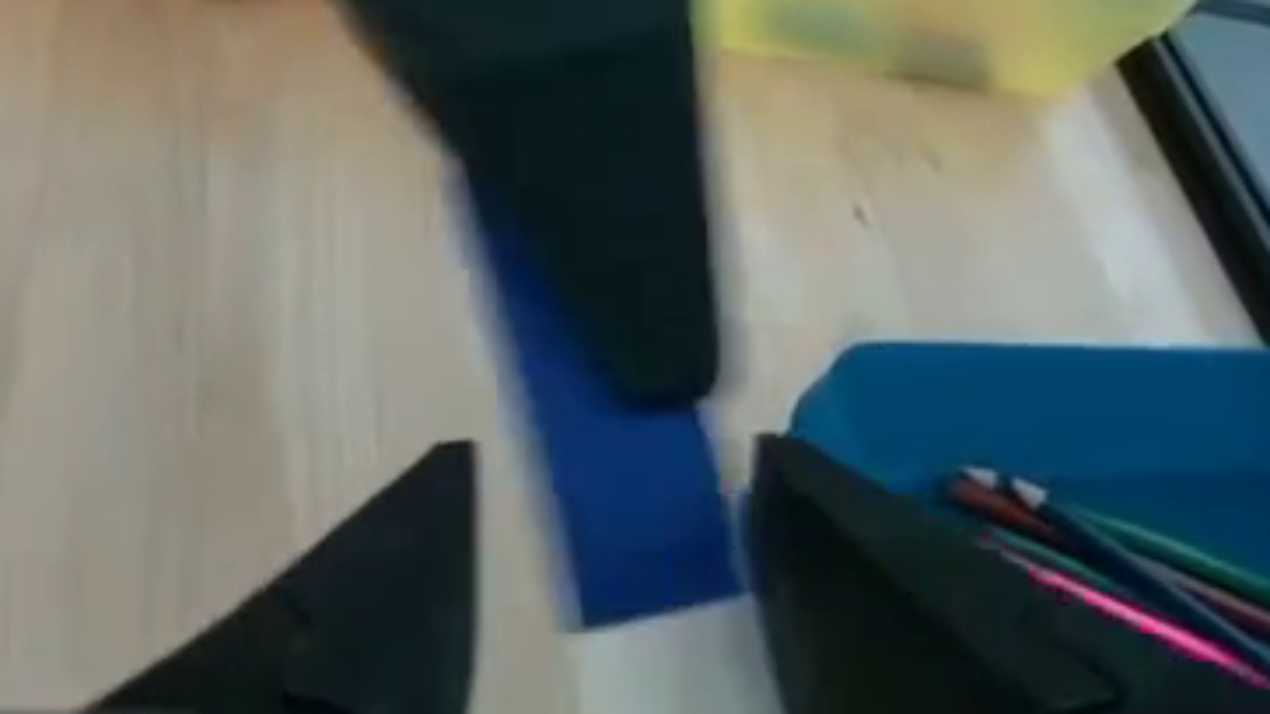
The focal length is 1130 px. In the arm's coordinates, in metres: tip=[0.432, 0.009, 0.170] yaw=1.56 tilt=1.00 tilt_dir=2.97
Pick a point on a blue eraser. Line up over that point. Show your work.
Blue eraser: at (610, 495)
Spot straight below the gripper: (609, 481)
Gap right in the image ≈ 0.001 m
Gap up in the image ≈ -0.001 m
Image right, in the arm's axes = (cos(yaw), sin(yaw)) = (cos(1.56), sin(1.56)) = (0.011, 1.000)
Image up, in the arm's axes = (-sin(yaw), cos(yaw)) = (-1.000, 0.011)
Move = gap right × image right + gap up × image up = 0.001 × (0.011, 1.000) + (-0.001) × (-1.000, 0.011) = (0.001, 0.001) m
New position = tip + move = (0.432, 0.009) + (0.001, 0.001) = (0.433, 0.010) m
Distance to move = √(0.001² + 0.001²) = 0.001 m
Lined up to begin with (within 0.02 m)? 0.001 < 0.02, so yes
